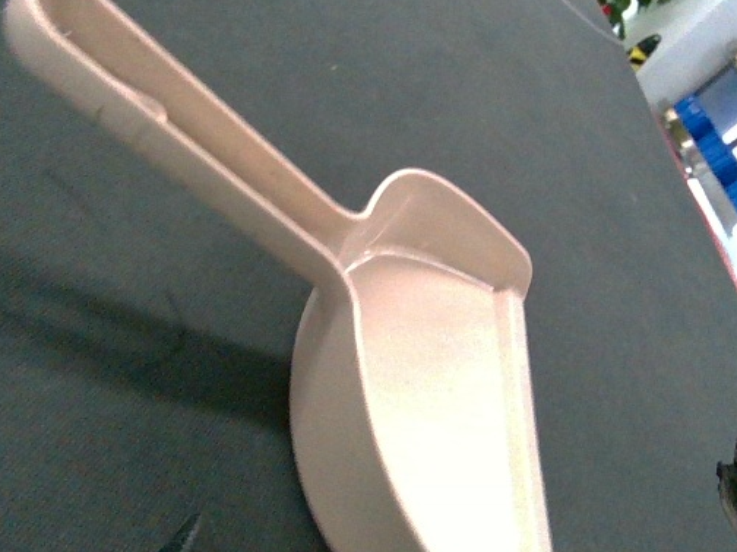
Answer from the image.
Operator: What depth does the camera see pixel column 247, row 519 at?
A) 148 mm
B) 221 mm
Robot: B)
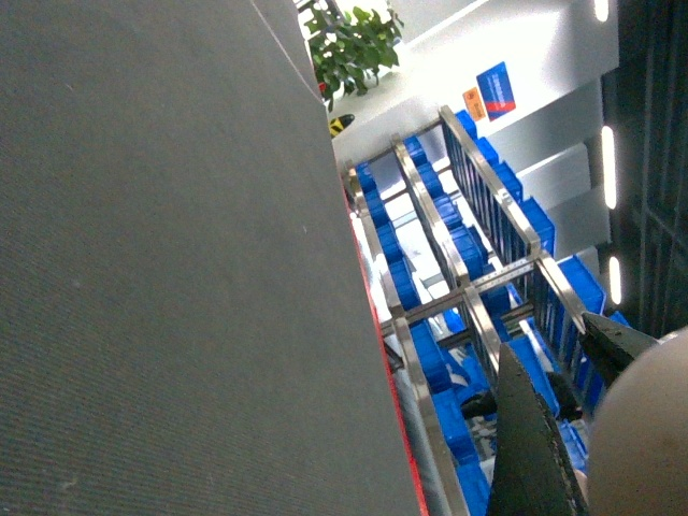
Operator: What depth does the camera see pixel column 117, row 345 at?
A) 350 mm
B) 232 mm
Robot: B)
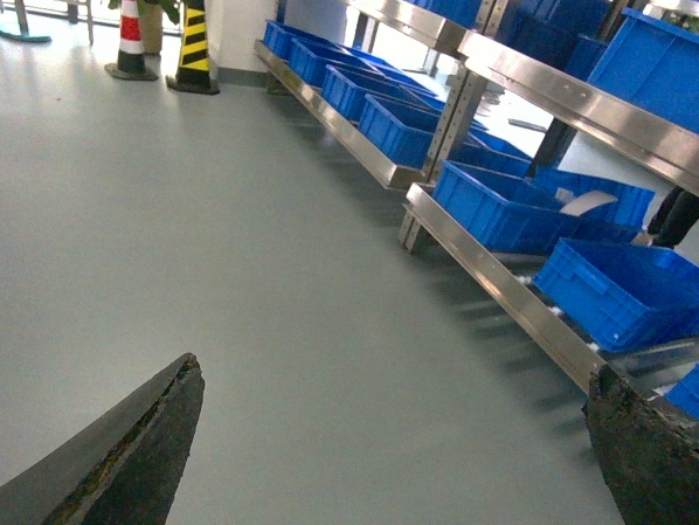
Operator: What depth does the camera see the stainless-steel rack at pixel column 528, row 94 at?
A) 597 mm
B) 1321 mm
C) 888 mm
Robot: B)
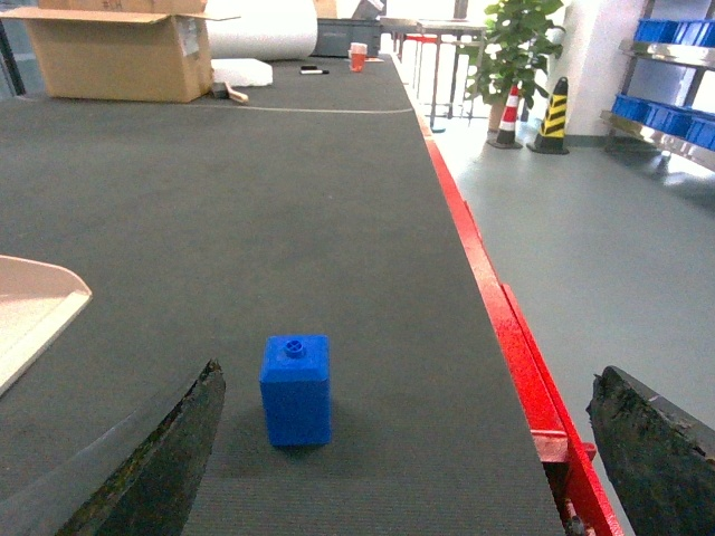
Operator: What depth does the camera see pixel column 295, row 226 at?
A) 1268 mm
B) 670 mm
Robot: B)
